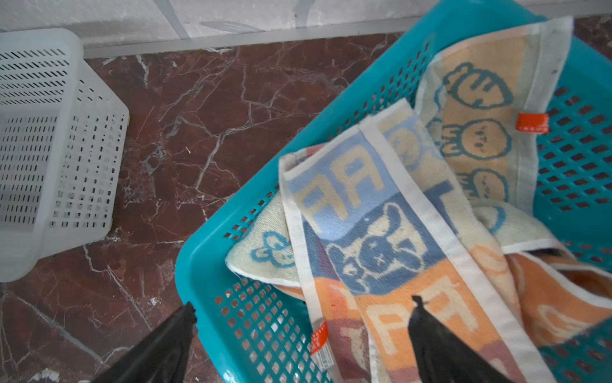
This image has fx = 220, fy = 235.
### Compute the offset of the orange tag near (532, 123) from the fingertips (where they meet when closed) in the camera frame, x right, y down, z forward, in m.
[0.203, -0.107, 0.091]

